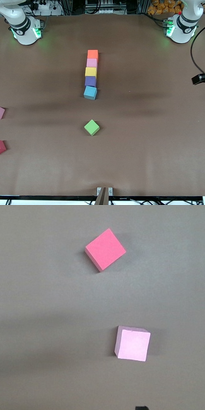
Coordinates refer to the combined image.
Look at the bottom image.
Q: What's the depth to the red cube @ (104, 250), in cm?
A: Approximately 48.7 cm.
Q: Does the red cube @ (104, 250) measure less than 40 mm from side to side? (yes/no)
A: no
